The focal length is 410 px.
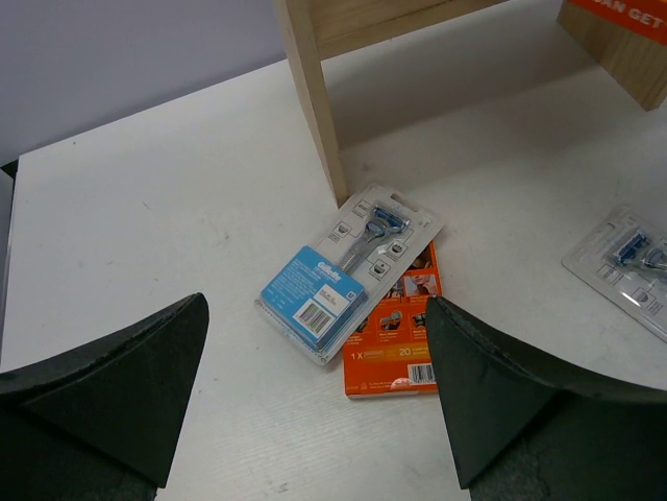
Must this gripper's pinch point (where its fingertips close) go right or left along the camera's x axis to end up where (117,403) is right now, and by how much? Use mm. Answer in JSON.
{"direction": "left", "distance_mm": 41}

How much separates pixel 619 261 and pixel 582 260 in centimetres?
3.3

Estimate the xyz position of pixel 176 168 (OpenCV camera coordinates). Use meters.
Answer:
(-0.212, -0.119, 0.560)

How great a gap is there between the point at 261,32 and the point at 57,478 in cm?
63.9

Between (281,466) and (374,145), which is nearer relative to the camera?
(281,466)

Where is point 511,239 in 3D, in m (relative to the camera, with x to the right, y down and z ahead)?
(0.190, -0.017, 0.432)

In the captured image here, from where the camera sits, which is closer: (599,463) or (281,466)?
(599,463)

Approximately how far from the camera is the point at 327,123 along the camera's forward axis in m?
0.37

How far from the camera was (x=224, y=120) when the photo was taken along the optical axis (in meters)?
0.59

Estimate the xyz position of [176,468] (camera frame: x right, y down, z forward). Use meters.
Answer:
(-0.144, 0.198, 0.378)

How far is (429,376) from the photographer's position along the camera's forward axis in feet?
1.17

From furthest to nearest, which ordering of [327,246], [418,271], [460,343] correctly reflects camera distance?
[327,246]
[418,271]
[460,343]

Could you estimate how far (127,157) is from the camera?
0.59m

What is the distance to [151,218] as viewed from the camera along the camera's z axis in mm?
526

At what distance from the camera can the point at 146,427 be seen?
10.1 cm

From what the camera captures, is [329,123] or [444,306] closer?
[444,306]

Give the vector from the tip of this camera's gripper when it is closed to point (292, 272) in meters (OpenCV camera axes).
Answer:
(-0.033, 0.000, 0.257)

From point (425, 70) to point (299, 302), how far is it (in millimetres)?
390

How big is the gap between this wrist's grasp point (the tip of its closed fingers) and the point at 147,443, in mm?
70

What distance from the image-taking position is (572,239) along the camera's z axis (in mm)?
421

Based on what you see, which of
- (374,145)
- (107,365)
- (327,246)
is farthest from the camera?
(374,145)

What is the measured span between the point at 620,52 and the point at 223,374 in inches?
23.37

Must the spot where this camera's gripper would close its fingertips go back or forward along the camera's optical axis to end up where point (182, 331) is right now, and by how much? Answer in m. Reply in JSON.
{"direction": "back", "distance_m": 0.024}

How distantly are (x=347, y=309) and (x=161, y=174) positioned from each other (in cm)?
34.7

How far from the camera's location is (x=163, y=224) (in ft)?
1.70

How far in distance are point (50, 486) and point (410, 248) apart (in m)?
0.37

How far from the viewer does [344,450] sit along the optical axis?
0.36 meters
